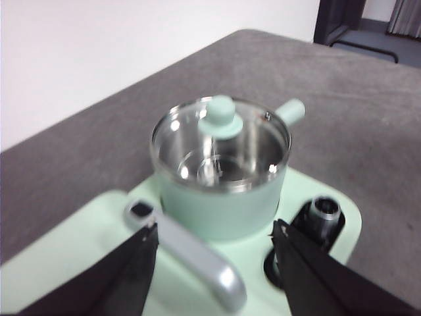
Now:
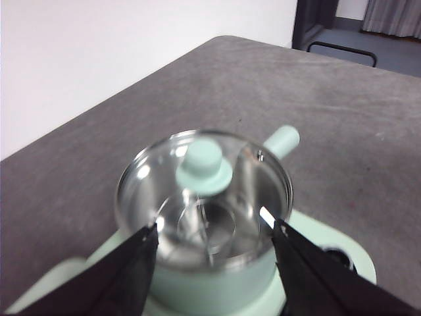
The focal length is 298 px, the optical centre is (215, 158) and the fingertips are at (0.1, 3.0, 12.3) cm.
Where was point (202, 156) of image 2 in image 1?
[219, 106]
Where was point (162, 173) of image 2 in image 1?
[188, 131]
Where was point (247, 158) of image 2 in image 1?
[255, 120]
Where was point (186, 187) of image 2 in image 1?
[205, 140]
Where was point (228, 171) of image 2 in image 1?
[239, 123]
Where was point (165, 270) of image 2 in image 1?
[185, 189]
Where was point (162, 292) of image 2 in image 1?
[182, 213]
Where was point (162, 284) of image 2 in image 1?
[182, 204]
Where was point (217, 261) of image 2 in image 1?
[225, 182]
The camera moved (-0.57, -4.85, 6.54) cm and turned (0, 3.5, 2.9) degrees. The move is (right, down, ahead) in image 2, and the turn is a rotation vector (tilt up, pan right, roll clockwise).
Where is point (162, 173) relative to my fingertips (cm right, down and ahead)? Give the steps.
In image 1: (188, 131)
Lens distortion: small
Corrected for the turn = (188, 131) rotated by (0, -3.5, -2.9) degrees = (168, 133)
Disparity in y = 133 − 173 = -40 px
Pixels from centre = 133 − 158 = -25 px
Depth = (focal length × move down − pixels from centre × move ahead) ÷ disparity = (298 × (-4.85) − (-25) × 6.54) ÷ (-40) = (-1445.3 − (-163.5)) ÷ (-40) = -1281.8 ÷ (-40) = 32.0 cm
Right of the camera = (x − centre x) × depth ÷ focal length = (162 − 215) × 32.0 ÷ 298 = -5.7 cm
Down from the camera = (y − centre y) × depth ÷ focal length = (173 − 158) × 32.0 ÷ 298 = 1.6 cm
Offset = (right, down, depth) − fingertips = (-5.7, 1.6, 32.0) − (0.1, 3.0, 12.3) = (-5.8, -1.4, 19.7) cm
Would closing now pinch that exact spot? no
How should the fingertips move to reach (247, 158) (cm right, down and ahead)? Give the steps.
In image 1: (255, 120)
Lens distortion: small
Corrected for the turn = (255, 120) rotated by (0, -3.5, -2.9) degrees = (235, 119)
Disparity in y = 119 − 158 = -39 px
Pixels from centre = 119 − 158 = -39 px
Depth = (focal length × move down − pixels from centre × move ahead) ÷ disparity = (298 × (-4.85) − (-39) × 6.54) ÷ (-39) = (-1445.3 − (-255.06)) ÷ (-39) = -1190.24 ÷ (-39) = 30.5 cm
Right of the camera = (x − centre x) × depth ÷ focal length = (247 − 215) × 30.5 ÷ 298 = 3.3 cm
Down from the camera = (y − centre y) × depth ÷ focal length = (158 − 158) × 30.5 ÷ 298 = 0.0 cm
Offset = (right, down, depth) − fingertips = (3.3, 0.0, 30.5) − (0.1, 3.0, 12.3) = (3.2, -3.0, 18.2) cm
Would closing now pinch that exact spot? no
